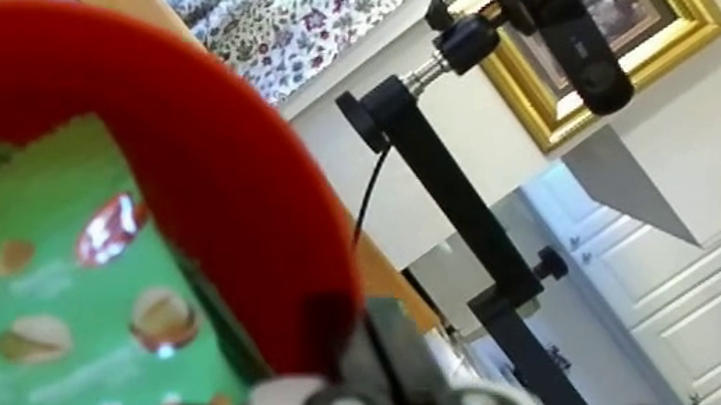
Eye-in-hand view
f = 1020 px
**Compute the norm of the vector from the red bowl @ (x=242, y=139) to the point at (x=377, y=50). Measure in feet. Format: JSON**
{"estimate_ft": 5.8}

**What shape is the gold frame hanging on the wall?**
The gold frame is rectangular.

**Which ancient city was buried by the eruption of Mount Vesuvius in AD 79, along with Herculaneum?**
Pompeii

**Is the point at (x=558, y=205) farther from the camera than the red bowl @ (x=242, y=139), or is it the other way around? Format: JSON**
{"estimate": "point at (x=558, y=205)"}

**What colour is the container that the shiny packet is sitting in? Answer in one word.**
Red

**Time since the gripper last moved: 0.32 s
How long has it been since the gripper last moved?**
It has been 0.32 s since the gripper last moved.

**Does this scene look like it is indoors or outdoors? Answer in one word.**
Indoors

